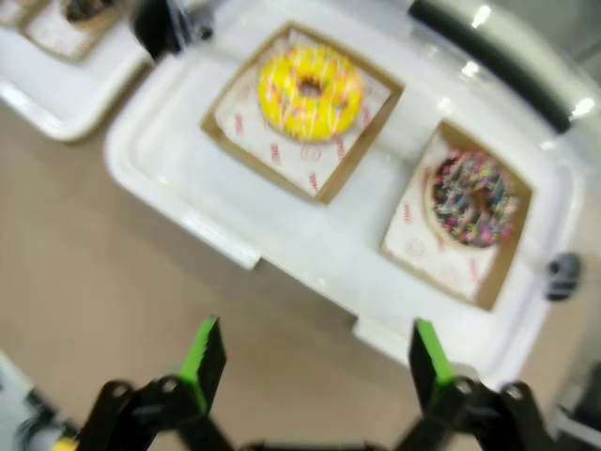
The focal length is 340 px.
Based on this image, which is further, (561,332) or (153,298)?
(561,332)

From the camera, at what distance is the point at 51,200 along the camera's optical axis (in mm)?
283

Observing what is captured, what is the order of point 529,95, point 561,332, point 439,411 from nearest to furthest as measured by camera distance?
1. point 439,411
2. point 529,95
3. point 561,332

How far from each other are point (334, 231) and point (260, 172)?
84 mm

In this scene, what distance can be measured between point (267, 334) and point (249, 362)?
0.03 m

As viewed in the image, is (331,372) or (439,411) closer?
(439,411)

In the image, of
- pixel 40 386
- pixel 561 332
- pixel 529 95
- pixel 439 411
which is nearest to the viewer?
pixel 439 411

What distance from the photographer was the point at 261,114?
0.972 feet

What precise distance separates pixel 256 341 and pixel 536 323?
0.958ft

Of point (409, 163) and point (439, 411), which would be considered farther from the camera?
point (409, 163)

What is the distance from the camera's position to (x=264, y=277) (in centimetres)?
29.8

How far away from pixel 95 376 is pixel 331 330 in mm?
238

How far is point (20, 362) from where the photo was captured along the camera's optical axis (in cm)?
26.3

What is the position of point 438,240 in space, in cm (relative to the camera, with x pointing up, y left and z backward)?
(-0.7, -13.1, -31.0)

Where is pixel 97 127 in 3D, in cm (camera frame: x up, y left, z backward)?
(10.8, 20.8, -29.3)

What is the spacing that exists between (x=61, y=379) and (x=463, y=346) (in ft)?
1.36

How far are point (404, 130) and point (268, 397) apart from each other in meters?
0.29

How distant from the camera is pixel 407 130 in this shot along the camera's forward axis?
1.031 feet

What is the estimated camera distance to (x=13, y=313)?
26.7 centimetres

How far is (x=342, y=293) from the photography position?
0.29 metres

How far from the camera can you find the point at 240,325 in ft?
0.96

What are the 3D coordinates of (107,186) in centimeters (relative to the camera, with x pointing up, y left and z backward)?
(4.5, 18.6, -29.0)

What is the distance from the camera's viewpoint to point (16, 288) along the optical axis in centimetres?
27.0
